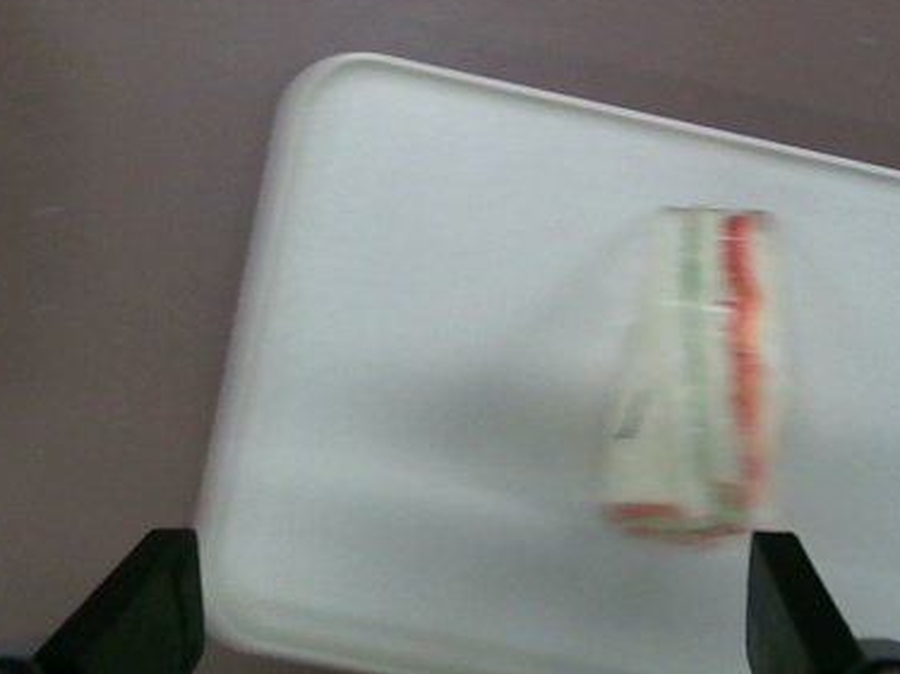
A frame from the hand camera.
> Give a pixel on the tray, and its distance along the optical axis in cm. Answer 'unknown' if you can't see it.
[402, 375], 41 cm
